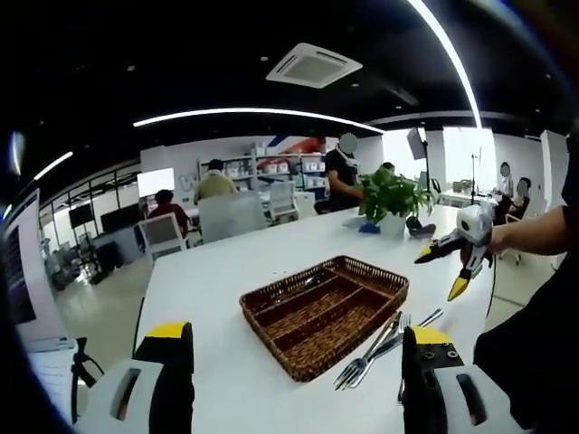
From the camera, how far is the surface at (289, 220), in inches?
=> 115.7in
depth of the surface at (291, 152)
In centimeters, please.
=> 491.9cm
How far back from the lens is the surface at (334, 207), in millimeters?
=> 1735mm
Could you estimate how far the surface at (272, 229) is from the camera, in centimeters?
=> 117.4cm
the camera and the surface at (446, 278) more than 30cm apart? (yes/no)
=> Yes
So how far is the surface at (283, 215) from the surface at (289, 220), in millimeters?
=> 130mm
